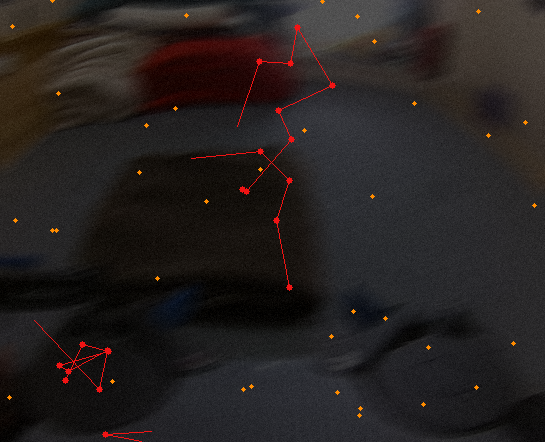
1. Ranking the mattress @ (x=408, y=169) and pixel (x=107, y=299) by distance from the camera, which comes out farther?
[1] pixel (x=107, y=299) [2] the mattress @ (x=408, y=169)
2
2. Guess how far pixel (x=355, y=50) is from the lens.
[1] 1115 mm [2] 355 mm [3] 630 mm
1
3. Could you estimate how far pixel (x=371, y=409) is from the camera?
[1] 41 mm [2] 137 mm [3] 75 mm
1
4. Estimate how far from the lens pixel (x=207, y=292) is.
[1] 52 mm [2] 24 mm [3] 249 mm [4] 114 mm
3
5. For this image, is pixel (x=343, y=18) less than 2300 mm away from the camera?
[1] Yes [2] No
1
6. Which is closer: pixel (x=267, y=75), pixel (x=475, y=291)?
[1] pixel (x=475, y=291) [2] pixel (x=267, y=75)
1
